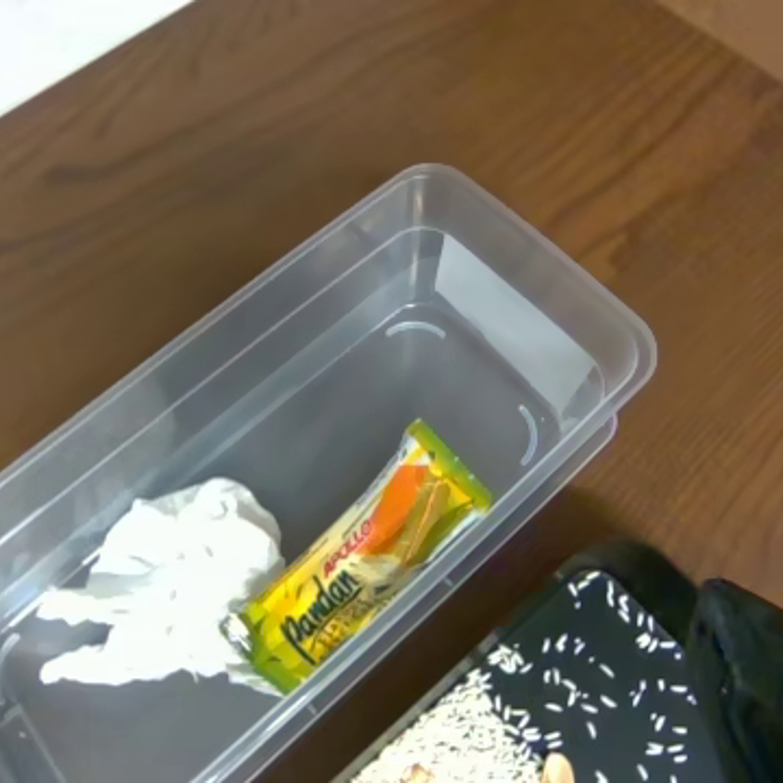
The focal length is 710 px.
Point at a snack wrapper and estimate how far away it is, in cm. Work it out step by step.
Location: (427, 499)
Opposite edges: (253, 663), (456, 460)
Span in the image = sqrt((456 - 253)^2 + (663 - 460)^2) = 287 px
Physical span ≈ 13.1 cm
Distance = focal length * physical span / span in the image = 710 * 13.1 / 287 = 32.4 cm
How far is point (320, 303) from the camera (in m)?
0.327
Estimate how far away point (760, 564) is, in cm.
33.0
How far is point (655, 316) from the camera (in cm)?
38.4
